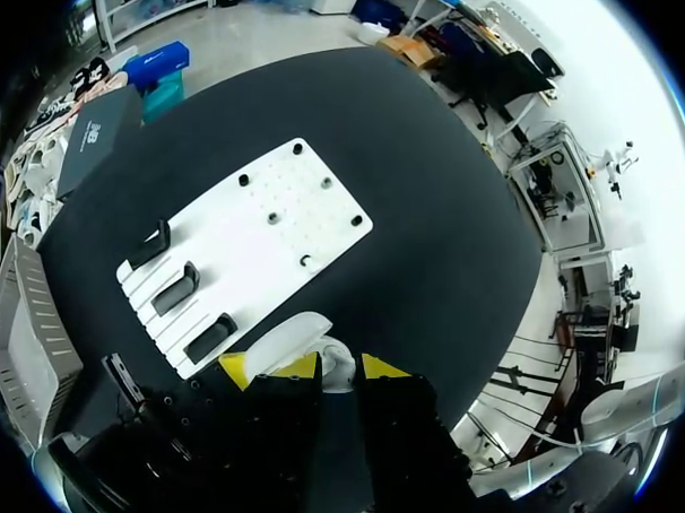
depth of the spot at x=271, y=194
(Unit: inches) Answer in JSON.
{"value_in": 10.5}
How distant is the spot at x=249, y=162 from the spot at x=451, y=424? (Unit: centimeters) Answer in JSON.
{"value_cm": 51.0}
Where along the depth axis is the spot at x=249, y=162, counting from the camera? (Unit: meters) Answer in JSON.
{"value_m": 0.272}
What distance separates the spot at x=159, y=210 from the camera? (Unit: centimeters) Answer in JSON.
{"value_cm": 22.6}
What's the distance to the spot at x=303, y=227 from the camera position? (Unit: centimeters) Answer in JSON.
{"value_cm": 27.1}
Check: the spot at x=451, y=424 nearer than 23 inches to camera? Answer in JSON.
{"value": true}
